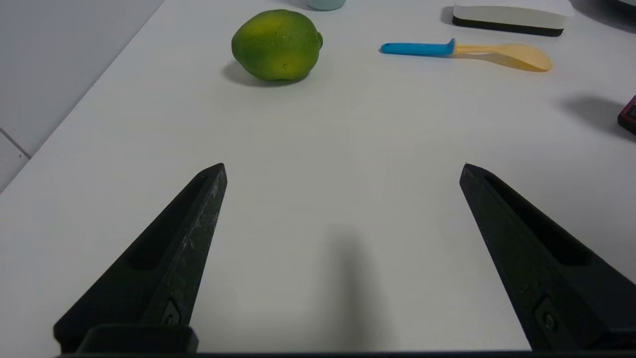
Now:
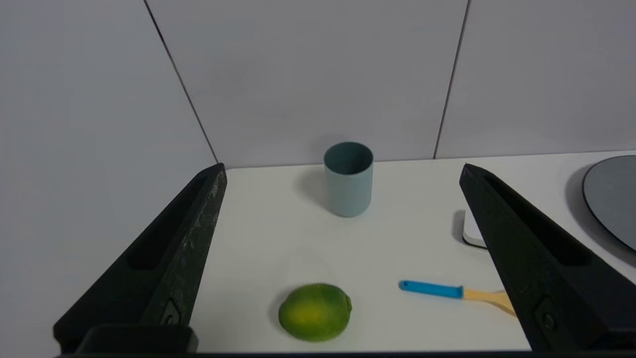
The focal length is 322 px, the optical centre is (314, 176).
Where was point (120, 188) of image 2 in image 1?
out of view
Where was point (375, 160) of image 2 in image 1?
out of view
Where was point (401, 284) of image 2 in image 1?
[383, 47]
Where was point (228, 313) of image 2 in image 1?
[175, 75]
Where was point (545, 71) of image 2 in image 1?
out of view
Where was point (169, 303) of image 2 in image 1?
on the gripper
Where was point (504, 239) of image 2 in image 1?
on the gripper
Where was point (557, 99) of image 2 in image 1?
out of view
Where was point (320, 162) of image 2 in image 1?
out of view
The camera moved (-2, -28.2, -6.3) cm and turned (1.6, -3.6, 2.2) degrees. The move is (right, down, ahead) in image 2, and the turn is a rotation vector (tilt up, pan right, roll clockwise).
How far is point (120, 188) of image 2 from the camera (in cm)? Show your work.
Same point in image 1: out of view, so can't triangulate
Depth by eye ≈ 37.0 cm
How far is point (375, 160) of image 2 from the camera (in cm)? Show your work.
Same point in image 1: out of view, so can't triangulate
Depth by eye ≈ 58.5 cm
